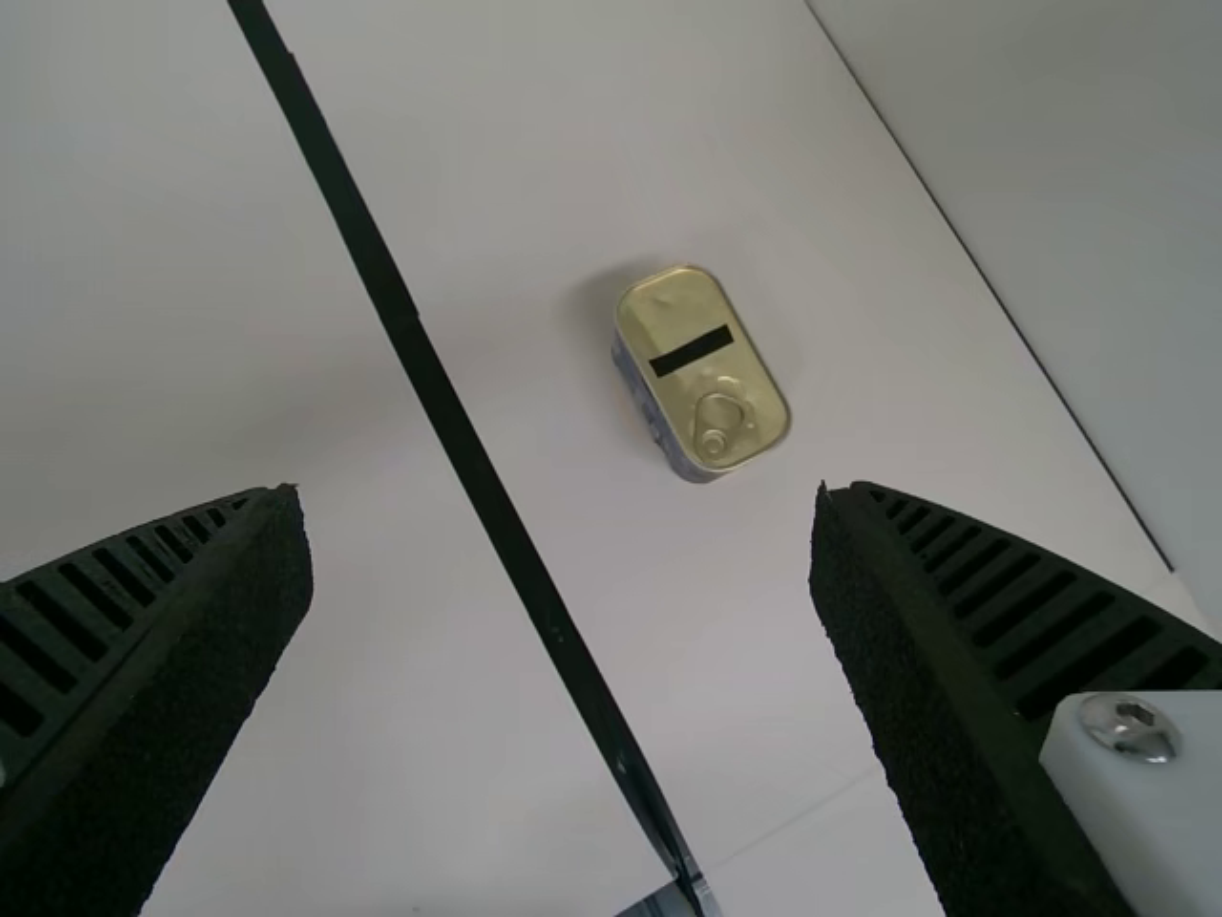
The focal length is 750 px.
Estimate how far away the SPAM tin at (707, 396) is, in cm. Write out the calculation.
Actual size ≈ 10.1 cm
Edges: (642, 279), (744, 463)
Apparent size = √((744 - 642)² + (463 - 279)²) = 210 px
Distance = focal length × actual size / apparent size = 750 × 10.1 / 210 = 36.1 cm
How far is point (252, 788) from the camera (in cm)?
33.9
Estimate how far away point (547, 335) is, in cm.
40.1
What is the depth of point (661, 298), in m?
0.361
